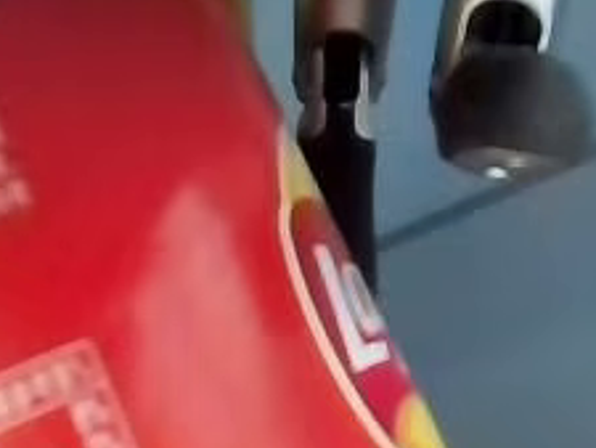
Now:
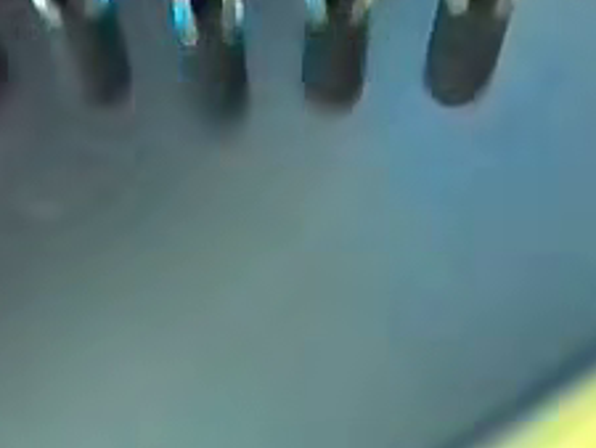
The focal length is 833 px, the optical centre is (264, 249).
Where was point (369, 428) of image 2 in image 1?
hidden
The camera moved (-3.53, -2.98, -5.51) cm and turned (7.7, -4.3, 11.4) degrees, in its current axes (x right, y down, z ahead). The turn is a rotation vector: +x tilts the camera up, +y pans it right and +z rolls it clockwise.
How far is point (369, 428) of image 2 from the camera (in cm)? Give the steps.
In image 1: hidden, so can't triangulate
Depth by eye ≈ 31.2 cm
